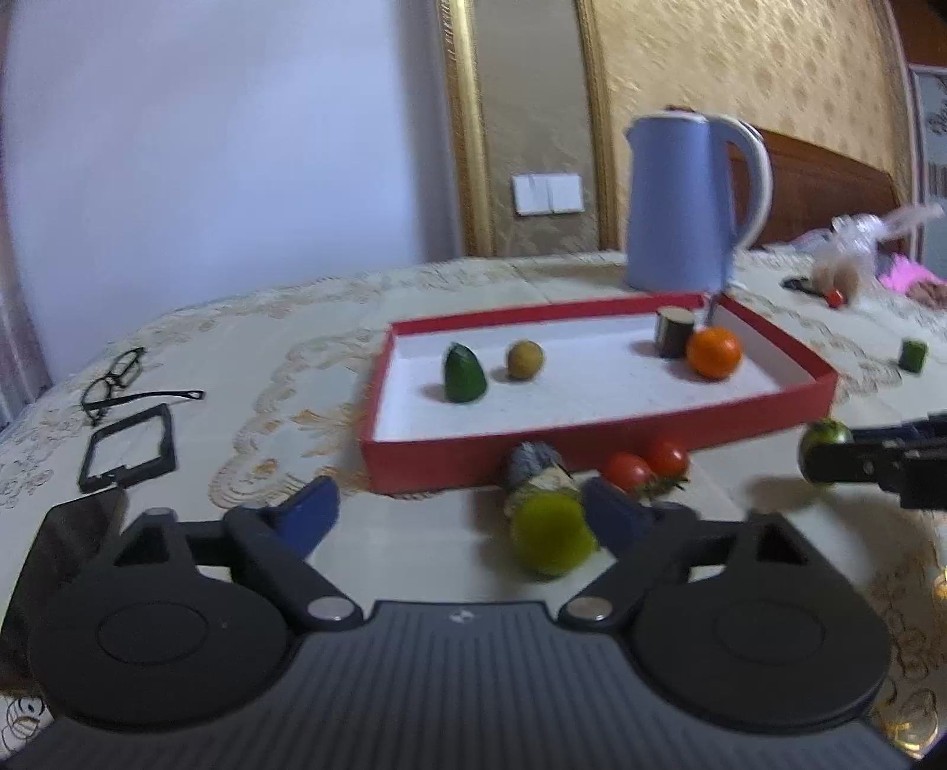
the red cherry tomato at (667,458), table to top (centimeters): 2.2
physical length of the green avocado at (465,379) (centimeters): 3.9
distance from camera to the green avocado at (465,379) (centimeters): 30.1
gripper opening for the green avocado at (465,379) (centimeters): 2.7
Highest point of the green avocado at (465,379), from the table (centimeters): 3.6
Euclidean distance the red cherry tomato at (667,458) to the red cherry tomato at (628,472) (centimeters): 2.4
